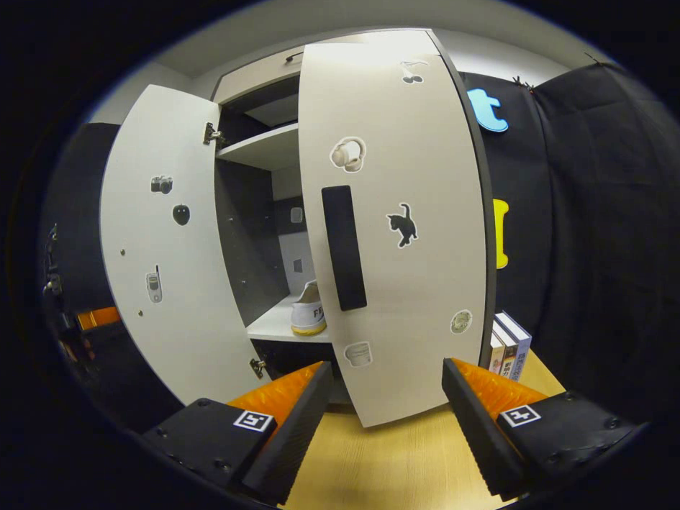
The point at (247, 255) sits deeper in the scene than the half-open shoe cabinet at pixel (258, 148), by 3.8 in.
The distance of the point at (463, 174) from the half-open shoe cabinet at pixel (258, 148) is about 16.6 in.
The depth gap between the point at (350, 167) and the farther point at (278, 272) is 16.8 in.
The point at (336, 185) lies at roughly 10.0 in from the camera.
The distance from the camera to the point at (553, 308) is 26.2 in.
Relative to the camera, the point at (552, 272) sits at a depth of 26.8 in.
